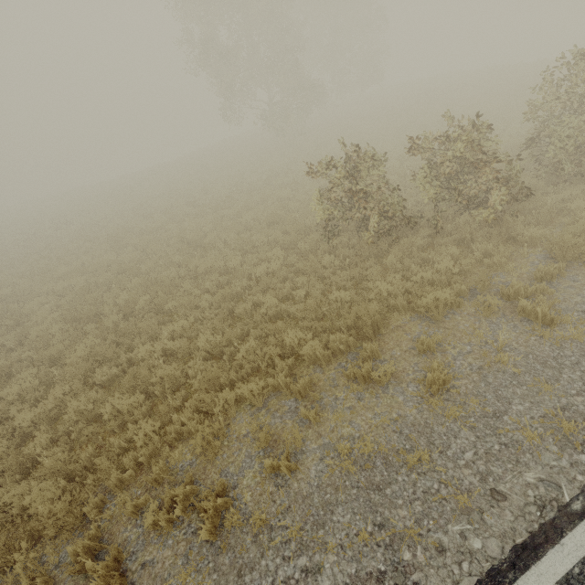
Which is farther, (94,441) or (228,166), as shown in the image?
(228,166)

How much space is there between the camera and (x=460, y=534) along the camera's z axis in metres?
3.33

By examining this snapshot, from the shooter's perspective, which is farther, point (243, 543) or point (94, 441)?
point (94, 441)

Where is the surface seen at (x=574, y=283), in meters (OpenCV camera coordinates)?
(5.58, -0.17, 5.79)

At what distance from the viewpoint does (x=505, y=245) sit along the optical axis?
22.7ft

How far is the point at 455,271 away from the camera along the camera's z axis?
692cm

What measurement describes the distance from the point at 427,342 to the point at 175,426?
488 cm

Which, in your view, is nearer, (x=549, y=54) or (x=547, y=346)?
(x=547, y=346)

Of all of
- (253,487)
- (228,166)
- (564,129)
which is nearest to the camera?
(253,487)

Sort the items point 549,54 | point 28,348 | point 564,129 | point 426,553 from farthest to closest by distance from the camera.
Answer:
point 549,54, point 28,348, point 564,129, point 426,553

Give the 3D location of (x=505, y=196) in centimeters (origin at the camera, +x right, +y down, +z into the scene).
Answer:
(566, -253, 775)

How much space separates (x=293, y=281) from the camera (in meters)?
8.60

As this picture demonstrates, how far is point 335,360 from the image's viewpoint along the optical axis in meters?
5.88

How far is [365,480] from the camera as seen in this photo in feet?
13.2

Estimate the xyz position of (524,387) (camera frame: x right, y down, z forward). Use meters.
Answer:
(3.53, 1.44, 4.46)

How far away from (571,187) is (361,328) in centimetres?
768

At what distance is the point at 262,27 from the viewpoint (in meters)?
25.0

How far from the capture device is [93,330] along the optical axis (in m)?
8.84

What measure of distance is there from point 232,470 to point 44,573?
9.09ft

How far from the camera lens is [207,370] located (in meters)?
6.05

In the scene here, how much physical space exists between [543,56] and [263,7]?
3310 centimetres
